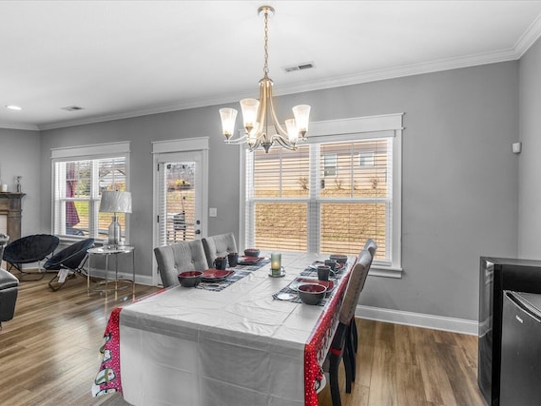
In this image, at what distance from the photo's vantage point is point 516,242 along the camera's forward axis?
9.47 ft

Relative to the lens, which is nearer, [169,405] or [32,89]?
[169,405]

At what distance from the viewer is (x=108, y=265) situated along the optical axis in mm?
5189

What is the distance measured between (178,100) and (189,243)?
8.62 feet

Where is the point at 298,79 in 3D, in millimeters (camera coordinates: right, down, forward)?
(327, -1454, 3594)

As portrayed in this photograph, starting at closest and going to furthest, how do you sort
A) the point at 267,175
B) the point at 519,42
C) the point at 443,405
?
1. the point at 443,405
2. the point at 519,42
3. the point at 267,175

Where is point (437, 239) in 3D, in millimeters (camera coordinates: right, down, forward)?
(1749, 376, 3153)

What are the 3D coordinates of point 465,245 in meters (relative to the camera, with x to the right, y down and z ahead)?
(1.98, 0.43, 3.05)

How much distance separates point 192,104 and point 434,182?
3.33 m

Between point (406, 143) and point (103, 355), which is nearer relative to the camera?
point (103, 355)

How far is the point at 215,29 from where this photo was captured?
8.44 feet

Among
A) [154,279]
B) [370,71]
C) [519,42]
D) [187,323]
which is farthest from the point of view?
[154,279]

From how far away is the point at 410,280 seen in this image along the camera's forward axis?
3.27 meters

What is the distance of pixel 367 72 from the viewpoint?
11.0 feet

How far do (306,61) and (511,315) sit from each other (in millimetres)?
2731

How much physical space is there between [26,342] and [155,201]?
2.33 meters

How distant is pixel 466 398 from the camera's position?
205cm

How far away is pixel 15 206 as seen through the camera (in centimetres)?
581

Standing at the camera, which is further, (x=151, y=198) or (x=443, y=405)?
(x=151, y=198)

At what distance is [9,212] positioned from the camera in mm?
5734

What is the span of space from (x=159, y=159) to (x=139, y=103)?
84cm

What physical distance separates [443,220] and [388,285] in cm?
91

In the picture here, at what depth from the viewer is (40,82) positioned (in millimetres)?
3859
